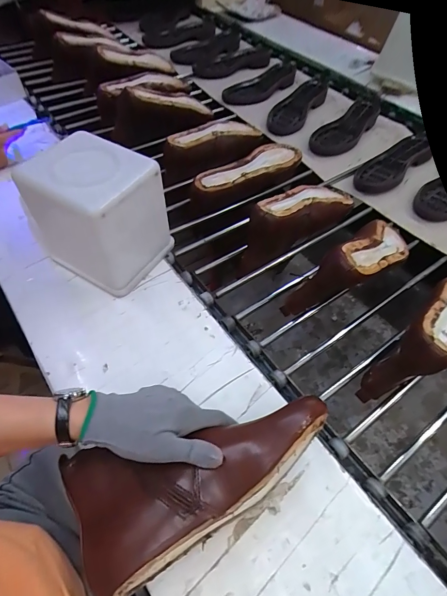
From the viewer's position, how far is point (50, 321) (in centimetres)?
48.3

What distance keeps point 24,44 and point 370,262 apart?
1.312m

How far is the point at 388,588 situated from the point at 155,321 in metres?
0.396

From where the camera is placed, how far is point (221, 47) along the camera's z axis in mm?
1249

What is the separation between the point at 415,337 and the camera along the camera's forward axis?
0.434 metres

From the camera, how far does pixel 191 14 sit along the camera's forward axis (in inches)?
62.34

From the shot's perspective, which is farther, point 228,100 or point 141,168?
point 228,100

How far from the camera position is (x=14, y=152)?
0.686 m

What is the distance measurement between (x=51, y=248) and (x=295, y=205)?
411 millimetres

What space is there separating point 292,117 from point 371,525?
3.128 ft

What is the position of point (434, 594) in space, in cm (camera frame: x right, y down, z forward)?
(20.7, 29.1, 32.4)

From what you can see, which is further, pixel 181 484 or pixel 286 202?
pixel 286 202

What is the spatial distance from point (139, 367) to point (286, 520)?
0.815 feet

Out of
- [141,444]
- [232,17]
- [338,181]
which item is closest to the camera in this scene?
[141,444]

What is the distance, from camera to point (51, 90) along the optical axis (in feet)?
3.493

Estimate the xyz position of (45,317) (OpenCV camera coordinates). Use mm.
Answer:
(-262, 28, 487)

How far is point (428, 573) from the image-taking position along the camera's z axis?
0.332 m

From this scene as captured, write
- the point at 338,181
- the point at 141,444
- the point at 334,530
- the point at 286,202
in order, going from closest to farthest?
the point at 141,444 < the point at 334,530 < the point at 286,202 < the point at 338,181

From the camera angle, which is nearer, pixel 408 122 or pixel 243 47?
pixel 408 122

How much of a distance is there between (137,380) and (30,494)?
20.0 centimetres

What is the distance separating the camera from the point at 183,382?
17.16 inches

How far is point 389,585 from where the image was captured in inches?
12.90

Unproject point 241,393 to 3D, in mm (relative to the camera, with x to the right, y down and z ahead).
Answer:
(23, 124, 430)
